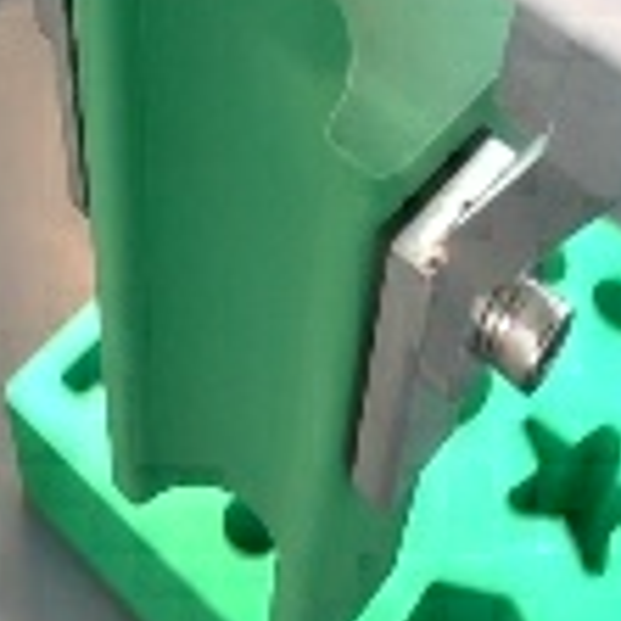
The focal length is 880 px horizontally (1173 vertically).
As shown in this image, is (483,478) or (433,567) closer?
(433,567)

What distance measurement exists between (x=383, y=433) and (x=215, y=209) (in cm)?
4.4

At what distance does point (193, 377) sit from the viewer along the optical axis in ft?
0.562

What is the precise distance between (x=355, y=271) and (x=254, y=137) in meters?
0.032

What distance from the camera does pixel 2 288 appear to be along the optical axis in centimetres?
43.2

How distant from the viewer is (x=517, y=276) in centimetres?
11.1

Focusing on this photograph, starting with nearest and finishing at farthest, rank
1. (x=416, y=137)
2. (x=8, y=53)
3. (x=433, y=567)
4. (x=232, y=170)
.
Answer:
(x=416, y=137) < (x=232, y=170) < (x=433, y=567) < (x=8, y=53)

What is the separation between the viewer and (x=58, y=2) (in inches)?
5.41

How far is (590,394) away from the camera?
1.165ft

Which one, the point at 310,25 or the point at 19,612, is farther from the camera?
the point at 19,612

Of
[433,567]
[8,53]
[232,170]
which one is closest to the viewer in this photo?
[232,170]

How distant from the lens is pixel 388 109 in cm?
11.4

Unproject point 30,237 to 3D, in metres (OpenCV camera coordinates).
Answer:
(-0.147, -0.029, 0.453)

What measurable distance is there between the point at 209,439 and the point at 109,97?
5.8 cm

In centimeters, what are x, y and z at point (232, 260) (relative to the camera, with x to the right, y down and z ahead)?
(-1.4, -0.6, 15.4)

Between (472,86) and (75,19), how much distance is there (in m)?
0.062

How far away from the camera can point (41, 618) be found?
33.3 centimetres

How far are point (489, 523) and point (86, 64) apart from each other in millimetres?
221

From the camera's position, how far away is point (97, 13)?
13.4cm

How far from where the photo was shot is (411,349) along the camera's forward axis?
0.118 metres

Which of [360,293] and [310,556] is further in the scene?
[310,556]

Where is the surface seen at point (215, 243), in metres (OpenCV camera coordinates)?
(-0.017, -0.009, 0.155)
